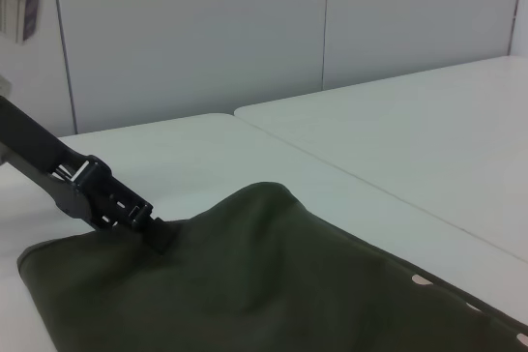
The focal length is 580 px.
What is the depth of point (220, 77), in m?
0.840
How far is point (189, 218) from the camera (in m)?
0.530
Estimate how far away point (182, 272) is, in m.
0.426
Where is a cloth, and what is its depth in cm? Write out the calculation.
Pixel: (266, 308)
Edges: (32, 296), (470, 296)
Apparent size = 470 - 32 = 438 px
Physical size ≈ 29.9 cm
Distance from the camera = focal length * physical size / apparent size = 580 * 29.9 / 438 = 39.6 cm
